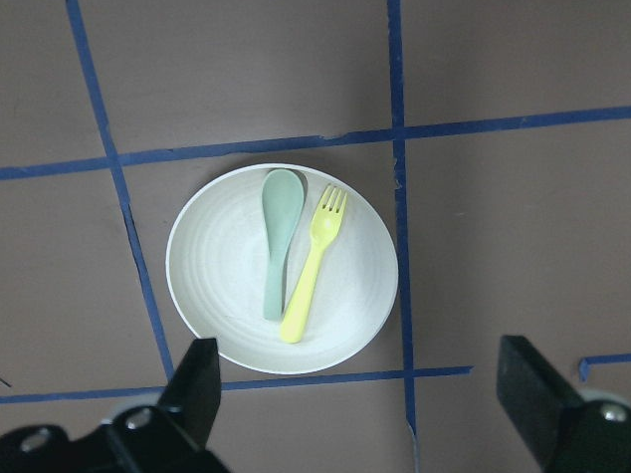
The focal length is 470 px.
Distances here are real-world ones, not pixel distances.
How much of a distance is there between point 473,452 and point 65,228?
463mm

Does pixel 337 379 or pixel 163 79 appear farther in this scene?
pixel 337 379

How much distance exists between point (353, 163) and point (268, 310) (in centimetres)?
15.2

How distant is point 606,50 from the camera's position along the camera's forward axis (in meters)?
0.347

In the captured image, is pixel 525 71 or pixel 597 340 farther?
pixel 597 340

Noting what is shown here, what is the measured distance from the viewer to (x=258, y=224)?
0.404 meters

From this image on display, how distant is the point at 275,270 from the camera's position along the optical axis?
40.1 cm

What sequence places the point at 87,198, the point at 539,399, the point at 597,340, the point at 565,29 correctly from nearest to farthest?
the point at 539,399 → the point at 565,29 → the point at 87,198 → the point at 597,340

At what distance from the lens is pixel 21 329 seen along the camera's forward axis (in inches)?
18.01

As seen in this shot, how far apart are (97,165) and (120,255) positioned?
8.3 centimetres

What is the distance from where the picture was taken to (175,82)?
36.9 cm

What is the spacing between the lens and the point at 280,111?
37.4 centimetres

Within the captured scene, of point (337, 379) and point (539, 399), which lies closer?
point (539, 399)

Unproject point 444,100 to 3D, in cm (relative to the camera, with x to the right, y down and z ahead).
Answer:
(10.2, -10.8, 36.6)

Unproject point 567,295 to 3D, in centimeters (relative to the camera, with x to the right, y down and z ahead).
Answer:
(23.2, 5.4, 42.2)

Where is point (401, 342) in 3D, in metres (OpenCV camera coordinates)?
(0.083, 0.102, 0.447)

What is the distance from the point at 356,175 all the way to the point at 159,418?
0.311 metres

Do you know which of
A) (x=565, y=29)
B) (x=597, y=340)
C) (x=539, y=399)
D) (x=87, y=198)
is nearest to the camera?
(x=539, y=399)

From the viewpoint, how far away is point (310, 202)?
15.43 inches

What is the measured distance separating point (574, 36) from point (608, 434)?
0.346 m

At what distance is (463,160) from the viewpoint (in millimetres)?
382

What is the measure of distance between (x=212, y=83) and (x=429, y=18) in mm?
173

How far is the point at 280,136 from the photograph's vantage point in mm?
382
